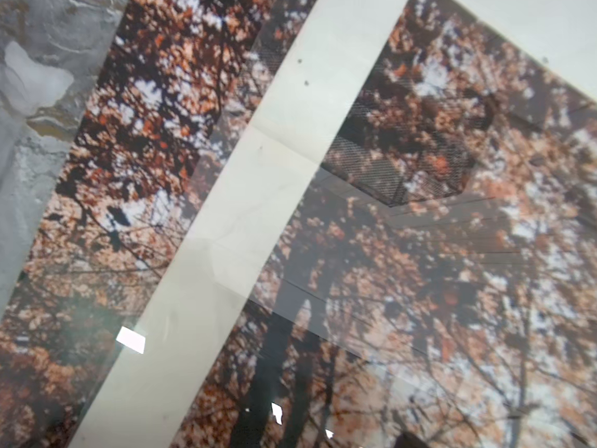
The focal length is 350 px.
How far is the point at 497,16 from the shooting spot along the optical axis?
0.470 ft

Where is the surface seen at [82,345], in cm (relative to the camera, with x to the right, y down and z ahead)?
(-6.1, 3.2, 8.7)

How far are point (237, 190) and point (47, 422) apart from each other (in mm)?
83

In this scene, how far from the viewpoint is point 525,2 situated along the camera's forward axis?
0.148 metres

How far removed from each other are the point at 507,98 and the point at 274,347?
0.362 ft

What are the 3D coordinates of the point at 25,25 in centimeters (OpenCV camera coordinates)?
(-8.2, -5.6, 9.4)

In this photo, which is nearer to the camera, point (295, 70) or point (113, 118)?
point (113, 118)

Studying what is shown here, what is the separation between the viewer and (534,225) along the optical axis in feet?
0.450

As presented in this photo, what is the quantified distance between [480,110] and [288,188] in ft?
0.230

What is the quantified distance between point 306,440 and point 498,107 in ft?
0.391

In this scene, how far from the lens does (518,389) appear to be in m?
0.128

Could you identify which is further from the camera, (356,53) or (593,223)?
(593,223)

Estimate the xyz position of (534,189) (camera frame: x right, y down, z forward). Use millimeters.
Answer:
(76, -10, 139)

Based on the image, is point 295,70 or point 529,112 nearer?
point 295,70

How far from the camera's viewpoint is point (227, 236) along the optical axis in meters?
0.104

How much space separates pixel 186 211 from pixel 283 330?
45 mm

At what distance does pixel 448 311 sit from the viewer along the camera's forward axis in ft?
0.405

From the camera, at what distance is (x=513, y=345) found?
12.9 centimetres

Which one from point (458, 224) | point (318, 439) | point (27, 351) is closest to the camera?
point (27, 351)

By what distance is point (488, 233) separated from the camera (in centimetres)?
13.1

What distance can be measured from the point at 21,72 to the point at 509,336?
0.171 m

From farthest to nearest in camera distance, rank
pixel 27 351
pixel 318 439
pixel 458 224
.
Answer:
pixel 458 224
pixel 318 439
pixel 27 351

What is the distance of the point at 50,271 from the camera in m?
0.086
